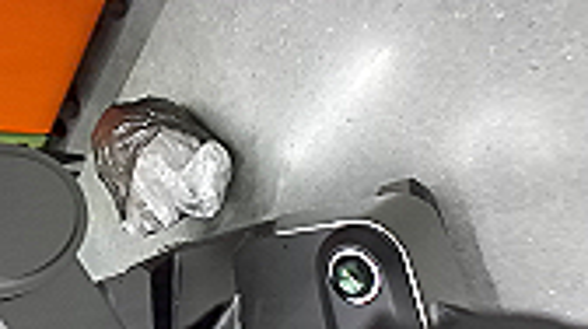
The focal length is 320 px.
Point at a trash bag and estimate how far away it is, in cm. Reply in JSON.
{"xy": [162, 159], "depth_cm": 64.7}
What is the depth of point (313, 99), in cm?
66.5
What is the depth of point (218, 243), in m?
0.513
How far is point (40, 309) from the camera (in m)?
0.281
